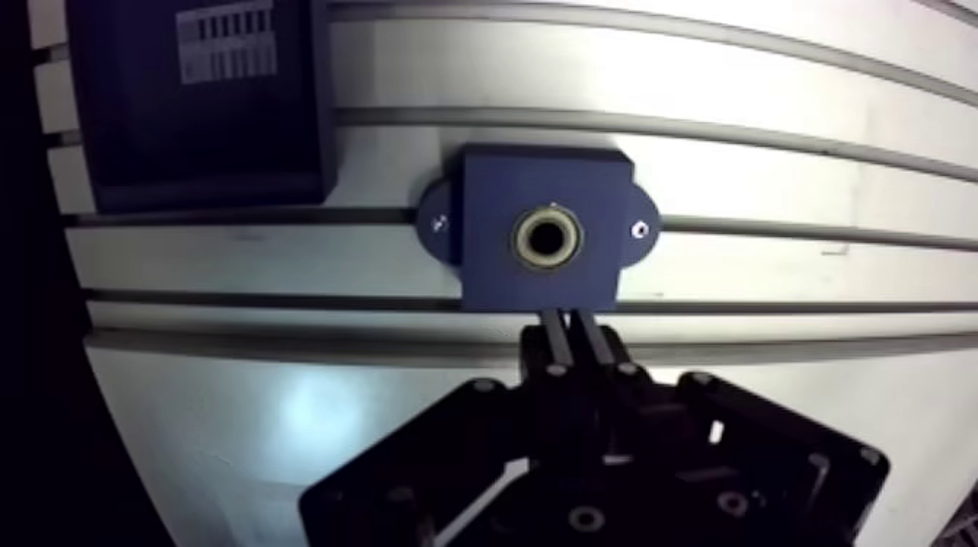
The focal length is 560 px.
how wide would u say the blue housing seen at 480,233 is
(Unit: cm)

Approximately 7.8 cm

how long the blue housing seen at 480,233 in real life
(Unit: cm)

Approximately 11.9 cm

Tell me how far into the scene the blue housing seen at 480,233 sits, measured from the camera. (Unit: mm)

Approximately 249 mm

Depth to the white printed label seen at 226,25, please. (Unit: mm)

Approximately 218 mm

